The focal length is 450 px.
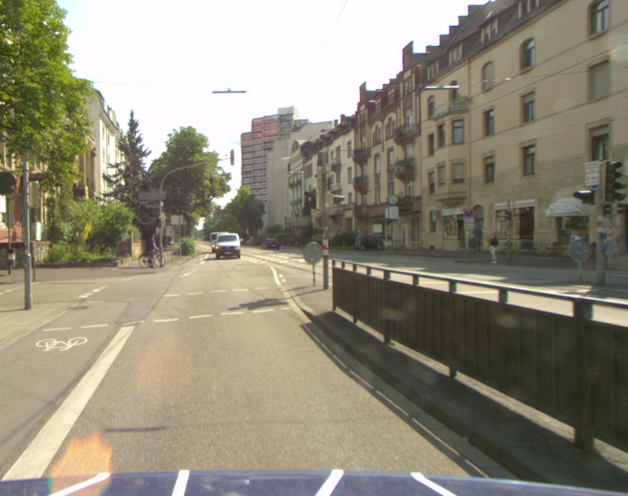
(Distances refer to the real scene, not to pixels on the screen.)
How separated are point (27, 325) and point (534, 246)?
98.8 ft

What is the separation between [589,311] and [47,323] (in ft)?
36.7

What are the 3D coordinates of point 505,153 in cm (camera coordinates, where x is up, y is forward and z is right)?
(656, 3670, 1245)

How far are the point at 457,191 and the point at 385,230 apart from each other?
23400 millimetres

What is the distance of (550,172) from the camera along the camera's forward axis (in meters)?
32.9

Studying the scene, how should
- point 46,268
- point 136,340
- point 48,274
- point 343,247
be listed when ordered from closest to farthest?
point 136,340 → point 48,274 → point 46,268 → point 343,247

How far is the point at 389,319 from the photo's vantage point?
613cm

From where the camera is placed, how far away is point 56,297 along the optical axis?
38.9 feet

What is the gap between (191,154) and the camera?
138 ft

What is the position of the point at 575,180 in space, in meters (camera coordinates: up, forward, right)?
(3.90, 31.28, 14.05)

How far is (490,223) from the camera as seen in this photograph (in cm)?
3839

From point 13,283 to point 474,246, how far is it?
34.2 m

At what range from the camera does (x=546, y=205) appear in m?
33.4

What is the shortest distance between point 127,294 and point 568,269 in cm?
1985

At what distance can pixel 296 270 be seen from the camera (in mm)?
21932

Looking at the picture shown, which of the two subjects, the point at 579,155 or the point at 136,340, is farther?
the point at 579,155

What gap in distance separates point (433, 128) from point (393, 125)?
8201mm

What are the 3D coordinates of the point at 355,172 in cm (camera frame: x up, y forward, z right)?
(981, 6308, 439)

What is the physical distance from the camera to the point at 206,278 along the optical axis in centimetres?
1838

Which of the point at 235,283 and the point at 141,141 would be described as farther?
the point at 141,141

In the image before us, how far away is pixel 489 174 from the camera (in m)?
38.8

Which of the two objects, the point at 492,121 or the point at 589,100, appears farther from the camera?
the point at 492,121

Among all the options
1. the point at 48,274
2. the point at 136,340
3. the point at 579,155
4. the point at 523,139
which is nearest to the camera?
the point at 136,340
